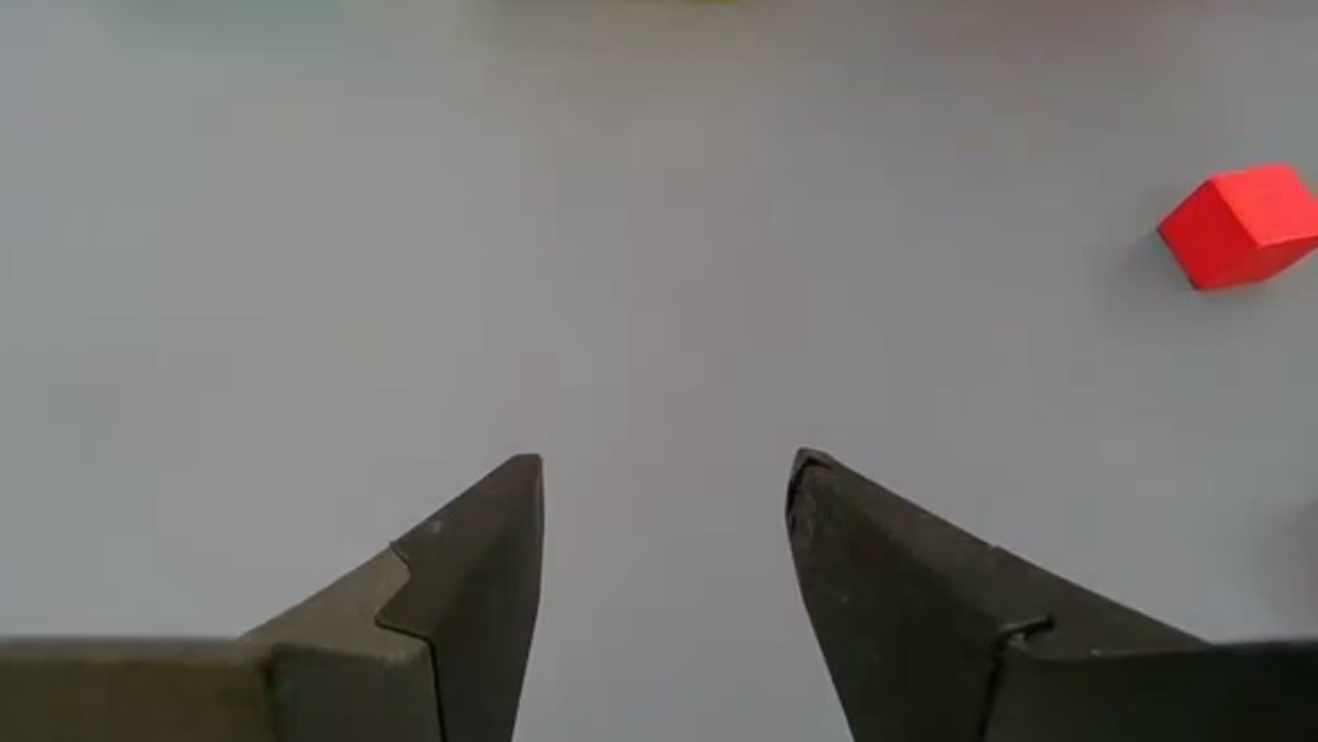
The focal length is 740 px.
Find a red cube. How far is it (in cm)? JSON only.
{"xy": [1244, 223], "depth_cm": 24.1}
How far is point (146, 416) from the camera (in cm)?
25.3
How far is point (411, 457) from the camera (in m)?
0.243
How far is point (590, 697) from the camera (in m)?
0.208
